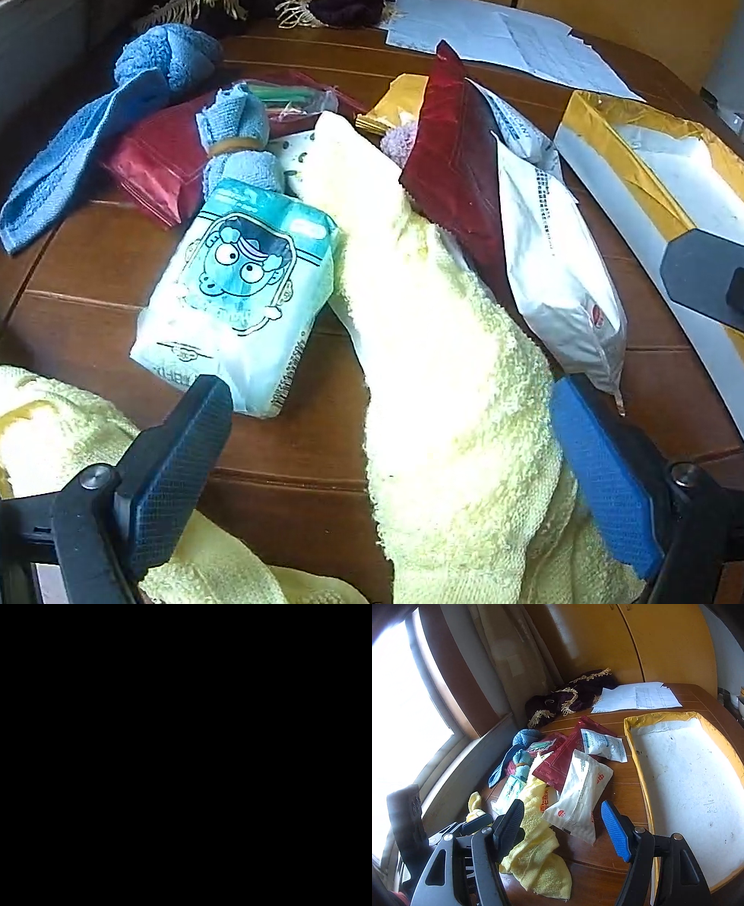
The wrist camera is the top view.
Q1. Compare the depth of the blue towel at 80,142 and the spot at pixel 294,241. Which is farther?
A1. blue towel at 80,142

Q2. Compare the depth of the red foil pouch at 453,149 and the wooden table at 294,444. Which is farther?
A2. red foil pouch

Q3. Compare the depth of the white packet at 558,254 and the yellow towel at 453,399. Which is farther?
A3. white packet

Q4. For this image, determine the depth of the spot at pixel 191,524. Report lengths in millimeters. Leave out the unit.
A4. 120

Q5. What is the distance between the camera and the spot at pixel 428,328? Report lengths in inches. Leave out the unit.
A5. 5.7

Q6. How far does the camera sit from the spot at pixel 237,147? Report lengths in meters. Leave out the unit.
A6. 0.196

